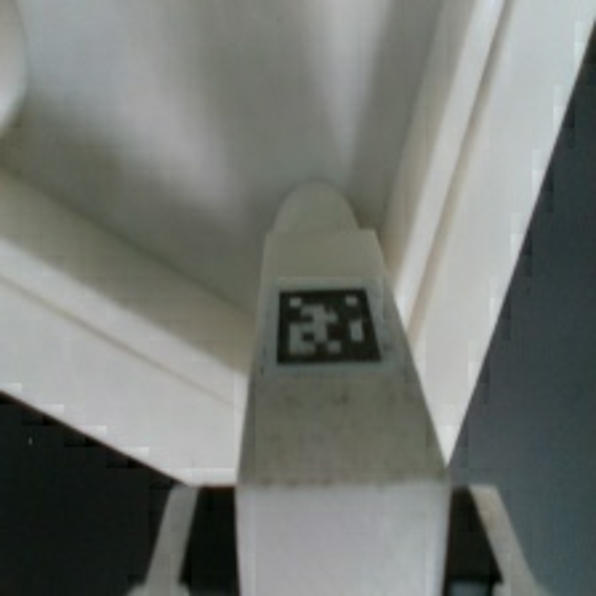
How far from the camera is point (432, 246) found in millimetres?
120

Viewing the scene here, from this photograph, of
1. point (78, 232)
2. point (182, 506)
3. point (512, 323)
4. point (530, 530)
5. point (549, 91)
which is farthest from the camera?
point (530, 530)

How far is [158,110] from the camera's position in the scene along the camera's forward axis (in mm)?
136

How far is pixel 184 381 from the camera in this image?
13.2cm

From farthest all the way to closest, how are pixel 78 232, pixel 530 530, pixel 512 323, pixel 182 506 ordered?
1. pixel 530 530
2. pixel 512 323
3. pixel 78 232
4. pixel 182 506

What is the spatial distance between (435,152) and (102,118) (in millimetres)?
103

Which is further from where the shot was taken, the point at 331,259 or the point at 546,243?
the point at 546,243

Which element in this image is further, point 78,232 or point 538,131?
point 78,232

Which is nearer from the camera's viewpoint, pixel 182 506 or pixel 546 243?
pixel 182 506

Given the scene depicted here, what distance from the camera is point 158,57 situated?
13.2cm

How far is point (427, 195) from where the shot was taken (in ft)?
0.38

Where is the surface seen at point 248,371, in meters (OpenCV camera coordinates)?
(-0.017, 0.014, 0.132)

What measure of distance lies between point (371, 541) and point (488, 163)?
0.08 meters

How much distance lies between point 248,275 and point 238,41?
1.73 inches

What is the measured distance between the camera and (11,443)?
164mm

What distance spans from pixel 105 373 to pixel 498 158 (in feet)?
0.39

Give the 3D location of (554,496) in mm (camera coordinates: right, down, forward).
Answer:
(105, 48, 176)

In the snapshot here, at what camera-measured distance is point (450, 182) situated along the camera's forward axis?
116mm

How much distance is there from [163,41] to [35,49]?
0.04m

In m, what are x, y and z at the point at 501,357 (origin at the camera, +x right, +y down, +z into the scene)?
(0.076, 0.014, 0.161)

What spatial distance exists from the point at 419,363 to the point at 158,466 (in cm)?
8.5

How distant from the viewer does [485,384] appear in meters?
0.16

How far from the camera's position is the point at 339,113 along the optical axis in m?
0.14
